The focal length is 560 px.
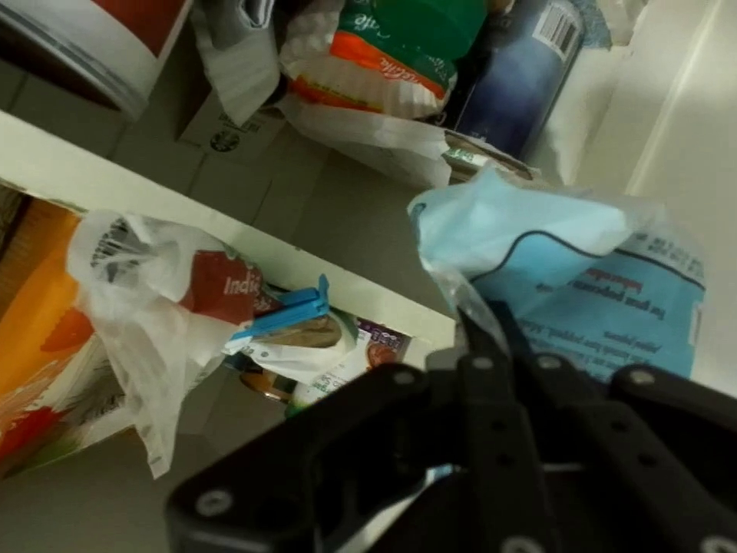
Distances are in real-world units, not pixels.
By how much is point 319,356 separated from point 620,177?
24.9 centimetres

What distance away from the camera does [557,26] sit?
1.365ft

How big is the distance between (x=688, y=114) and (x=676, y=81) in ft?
0.091

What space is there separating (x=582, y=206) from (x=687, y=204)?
0.879 feet

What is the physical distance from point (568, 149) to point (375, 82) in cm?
16.9

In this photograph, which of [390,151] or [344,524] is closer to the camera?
[344,524]

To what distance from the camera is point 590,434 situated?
0.309 feet

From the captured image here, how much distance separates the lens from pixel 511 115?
0.424 m

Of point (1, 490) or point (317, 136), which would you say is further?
point (317, 136)

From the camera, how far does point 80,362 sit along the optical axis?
355 mm

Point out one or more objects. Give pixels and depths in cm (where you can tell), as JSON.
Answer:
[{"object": "blue clip", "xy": [287, 312], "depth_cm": 29.9}, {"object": "translucent bag", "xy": [142, 306]}]

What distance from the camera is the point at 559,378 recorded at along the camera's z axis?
0.395ft

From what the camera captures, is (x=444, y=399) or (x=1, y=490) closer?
(x=444, y=399)

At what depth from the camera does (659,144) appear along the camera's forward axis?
393 millimetres

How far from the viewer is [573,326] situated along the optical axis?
166mm

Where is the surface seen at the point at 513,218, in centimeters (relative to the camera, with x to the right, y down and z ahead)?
(4.1, -1.6, 15.8)

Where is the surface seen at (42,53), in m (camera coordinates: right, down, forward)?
(-0.116, -0.079, 0.202)

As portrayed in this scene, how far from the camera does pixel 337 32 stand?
35.8cm
